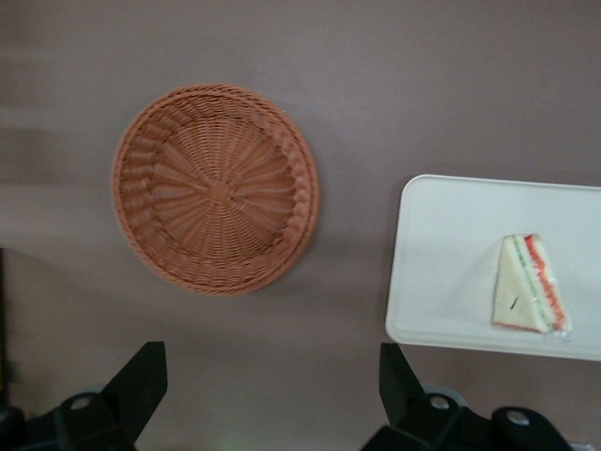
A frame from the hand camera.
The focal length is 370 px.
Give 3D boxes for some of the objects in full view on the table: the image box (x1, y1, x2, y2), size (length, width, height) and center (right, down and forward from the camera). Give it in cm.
brown wicker basket: [112, 85, 319, 295], [28.4, 27.8, 6.0], [-11.7, -4.6, 52.8] cm

